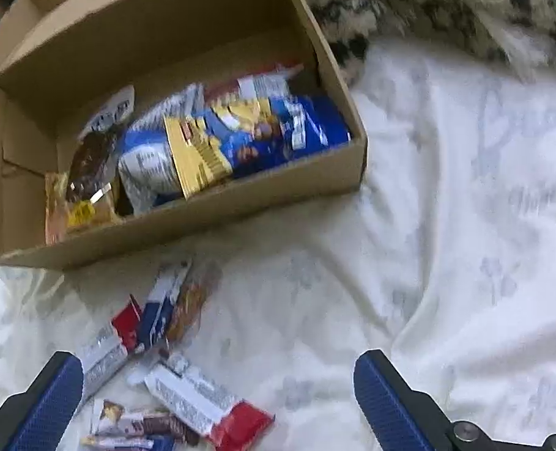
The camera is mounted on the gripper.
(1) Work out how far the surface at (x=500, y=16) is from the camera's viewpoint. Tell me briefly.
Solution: The camera is separated from the surface at (x=500, y=16) by 9.4 inches.
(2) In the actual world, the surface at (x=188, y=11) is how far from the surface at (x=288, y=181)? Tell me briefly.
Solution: The real-world distance between the surface at (x=188, y=11) and the surface at (x=288, y=181) is approximately 7.2 inches.
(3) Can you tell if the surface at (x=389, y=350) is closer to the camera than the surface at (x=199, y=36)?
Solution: yes
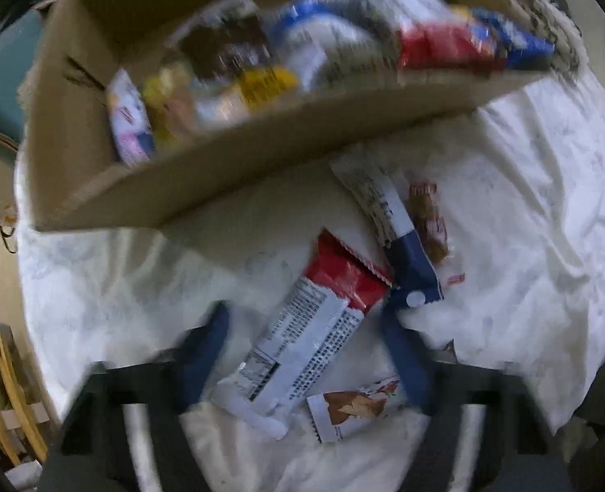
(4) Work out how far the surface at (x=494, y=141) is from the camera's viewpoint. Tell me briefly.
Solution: The camera is separated from the surface at (x=494, y=141) by 5.5 inches.
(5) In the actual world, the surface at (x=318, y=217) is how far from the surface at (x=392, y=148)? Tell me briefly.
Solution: The real-world distance between the surface at (x=318, y=217) and the surface at (x=392, y=148) is approximately 2.5 inches.
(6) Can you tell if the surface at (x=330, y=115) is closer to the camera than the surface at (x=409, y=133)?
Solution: yes
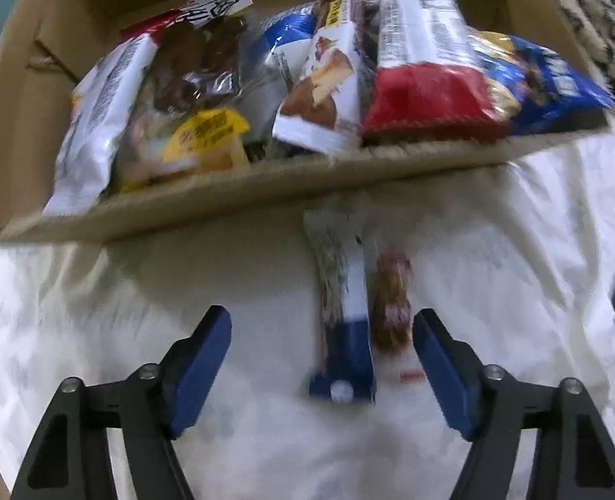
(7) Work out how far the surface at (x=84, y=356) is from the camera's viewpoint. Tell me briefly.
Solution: The camera is separated from the surface at (x=84, y=356) by 4.8 inches.
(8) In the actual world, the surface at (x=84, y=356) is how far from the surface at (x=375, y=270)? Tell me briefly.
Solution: The real-world distance between the surface at (x=84, y=356) and the surface at (x=375, y=270) is approximately 6.4 inches.
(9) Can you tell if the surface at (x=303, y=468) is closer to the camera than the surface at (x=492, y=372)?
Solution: no
